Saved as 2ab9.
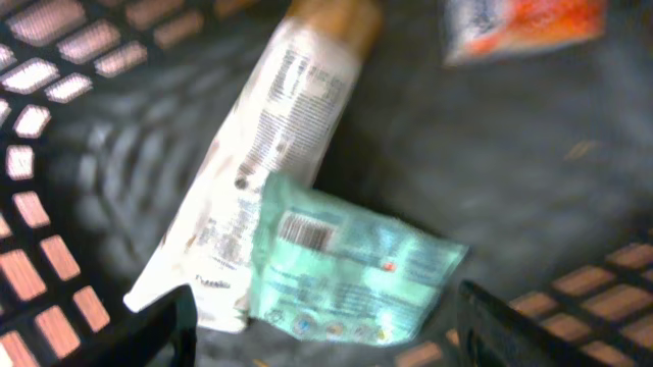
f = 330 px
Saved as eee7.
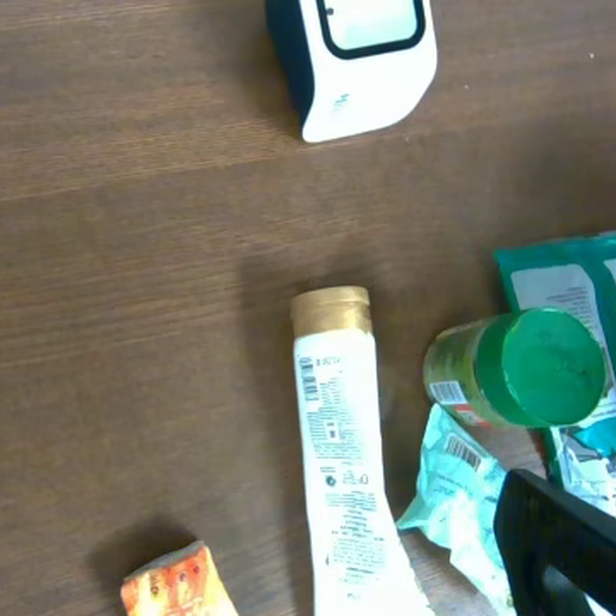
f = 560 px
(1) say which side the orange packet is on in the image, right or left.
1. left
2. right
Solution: 1
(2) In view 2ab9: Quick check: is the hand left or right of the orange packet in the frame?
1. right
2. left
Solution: 2
